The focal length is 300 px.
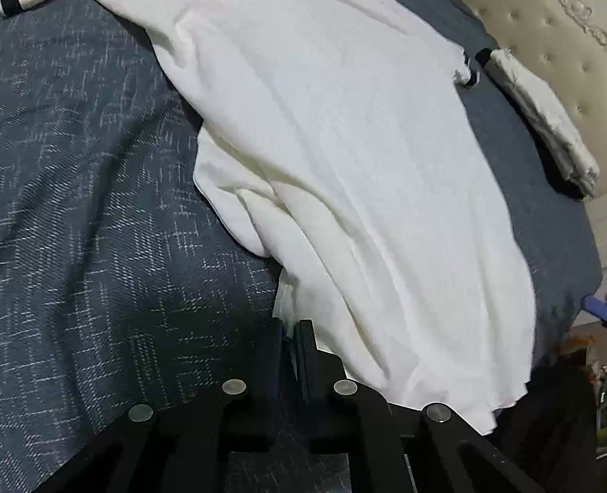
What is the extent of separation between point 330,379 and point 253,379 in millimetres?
22

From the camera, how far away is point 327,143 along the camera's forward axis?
17.2 centimetres

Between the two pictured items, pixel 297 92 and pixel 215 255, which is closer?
pixel 215 255

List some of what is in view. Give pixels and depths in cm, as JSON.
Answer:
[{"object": "white polo shirt", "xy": [335, 132], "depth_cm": 18.1}, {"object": "bed", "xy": [39, 205], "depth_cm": 9.7}]

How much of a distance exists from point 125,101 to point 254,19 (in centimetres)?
12.4

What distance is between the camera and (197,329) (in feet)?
0.400

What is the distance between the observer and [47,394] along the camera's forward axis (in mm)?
76

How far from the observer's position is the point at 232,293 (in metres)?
0.135

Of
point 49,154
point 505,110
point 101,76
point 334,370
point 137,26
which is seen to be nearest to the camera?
point 334,370

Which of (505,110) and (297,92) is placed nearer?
(297,92)

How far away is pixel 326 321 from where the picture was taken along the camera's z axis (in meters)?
0.124

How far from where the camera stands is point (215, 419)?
0.195 feet

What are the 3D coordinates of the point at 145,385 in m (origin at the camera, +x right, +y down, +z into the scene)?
(-0.064, 0.057, 0.103)

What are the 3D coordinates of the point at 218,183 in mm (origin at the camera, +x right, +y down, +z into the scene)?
(-38, -29, 133)

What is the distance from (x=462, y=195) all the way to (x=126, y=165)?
0.247 metres

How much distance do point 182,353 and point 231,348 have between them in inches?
0.85

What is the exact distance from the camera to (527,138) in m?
0.455

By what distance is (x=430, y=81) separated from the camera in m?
0.304
